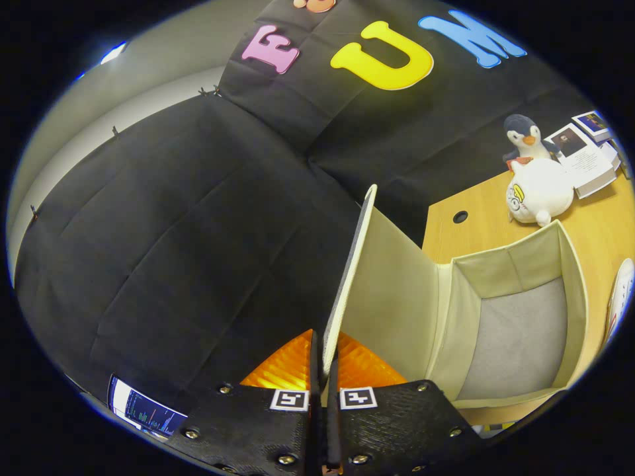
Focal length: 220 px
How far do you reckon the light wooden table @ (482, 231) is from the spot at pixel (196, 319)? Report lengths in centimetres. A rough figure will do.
84cm
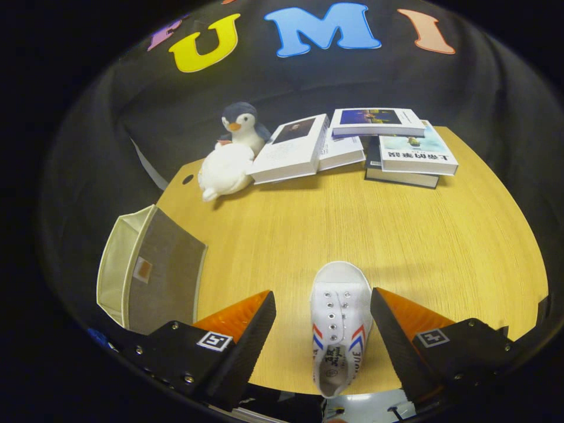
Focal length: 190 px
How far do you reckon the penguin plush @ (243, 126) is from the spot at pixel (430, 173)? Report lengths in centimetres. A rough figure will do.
48cm
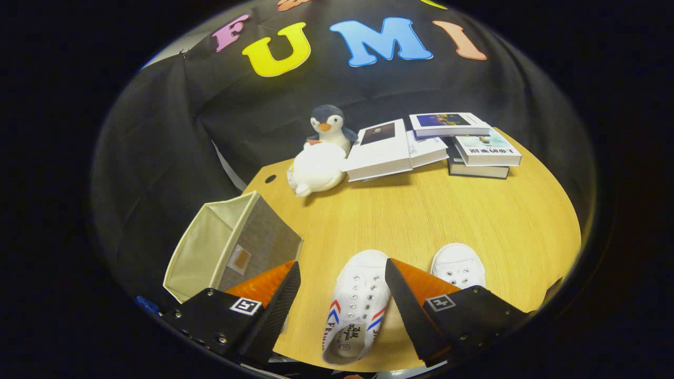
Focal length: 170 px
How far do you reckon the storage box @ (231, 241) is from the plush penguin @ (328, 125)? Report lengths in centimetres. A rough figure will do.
43cm
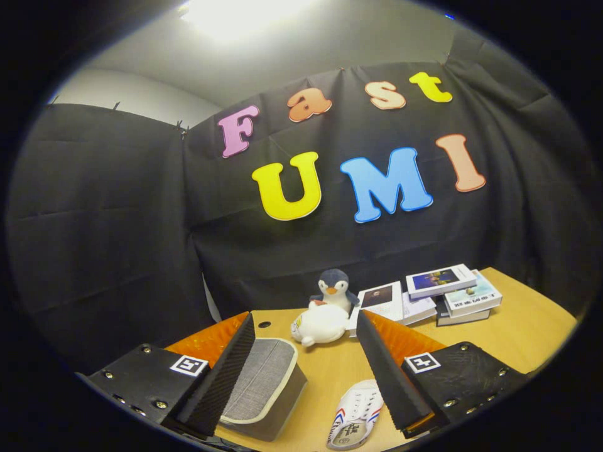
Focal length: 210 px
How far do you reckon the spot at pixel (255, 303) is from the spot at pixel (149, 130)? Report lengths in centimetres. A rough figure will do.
130cm
